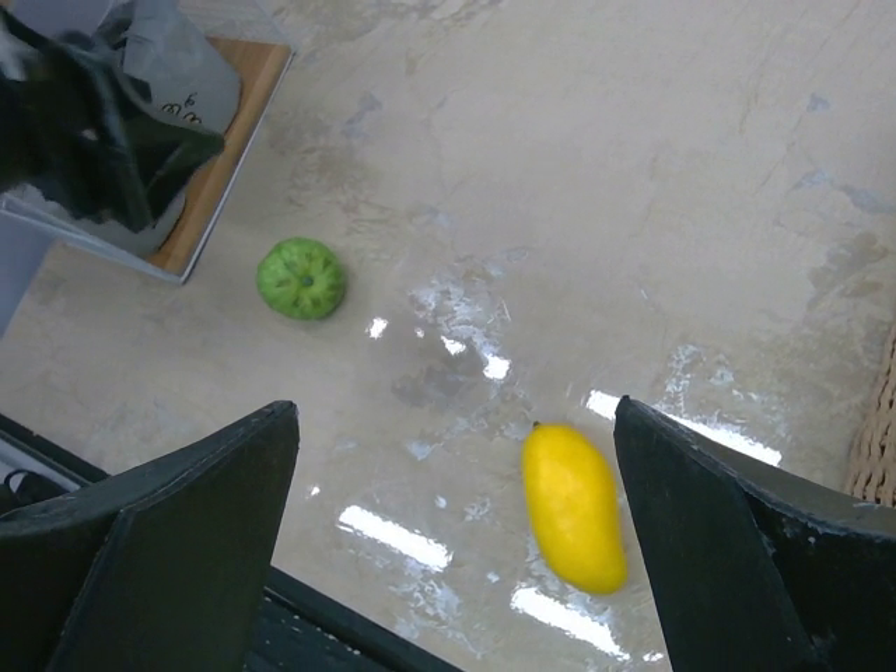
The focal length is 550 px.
How far must the end effector move forward until its tips are level with the green fruit? Measure in metres. Round it. Leave out the unit. -> 0.26
distance gripper fingertips→the yellow mango? Measure in metres. Round it. Leave out the unit. -> 0.25
The green fruit sideways from the fingers: how far? Measure in metres. Round it. -> left by 0.14
